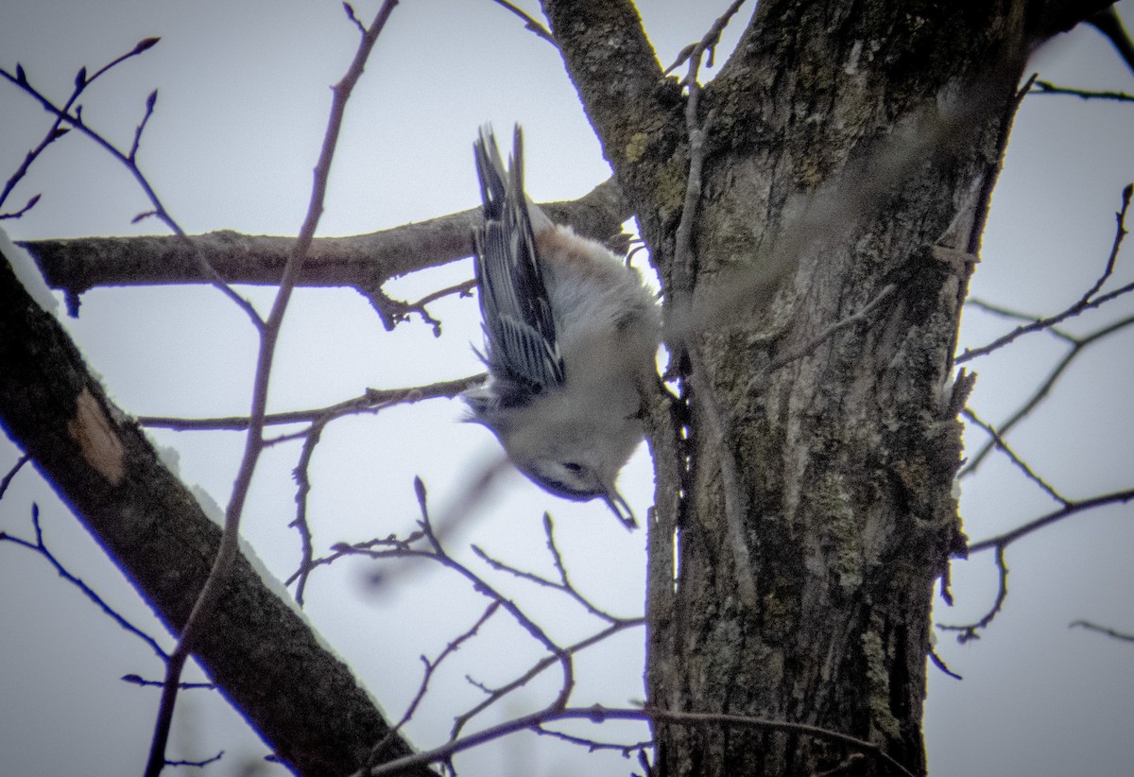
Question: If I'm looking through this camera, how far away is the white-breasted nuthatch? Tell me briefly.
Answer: About 43.3 cm from the camera.

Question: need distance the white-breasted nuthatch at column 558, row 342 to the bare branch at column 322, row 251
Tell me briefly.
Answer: roughly 10.8 cm

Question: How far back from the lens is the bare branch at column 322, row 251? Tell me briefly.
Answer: Close to 35.4 cm.

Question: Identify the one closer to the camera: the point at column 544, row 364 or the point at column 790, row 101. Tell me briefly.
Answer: The point at column 790, row 101 is nearer the lens.

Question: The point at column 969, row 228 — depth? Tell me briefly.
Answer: Estimated at 25.7 cm.

